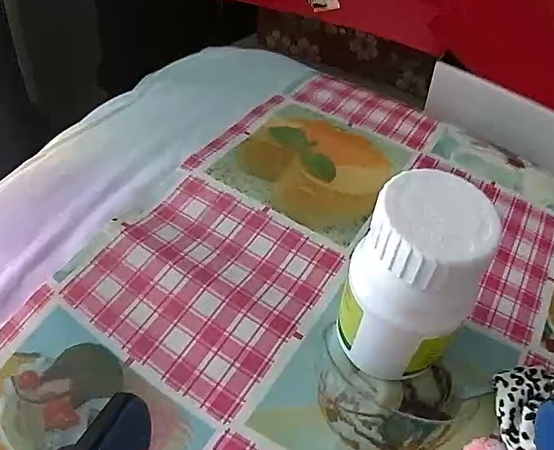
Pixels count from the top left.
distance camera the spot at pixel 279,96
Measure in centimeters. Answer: Maybe 39.3 cm.
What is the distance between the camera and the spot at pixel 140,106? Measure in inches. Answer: It's 14.9 in away.
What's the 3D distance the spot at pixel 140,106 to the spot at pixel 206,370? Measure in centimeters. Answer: Around 24.9 cm, point to point.
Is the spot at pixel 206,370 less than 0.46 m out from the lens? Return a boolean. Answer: true
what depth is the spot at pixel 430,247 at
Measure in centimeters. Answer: Roughly 15.4 cm from the viewpoint.
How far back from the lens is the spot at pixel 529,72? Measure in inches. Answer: Around 14.1 in.
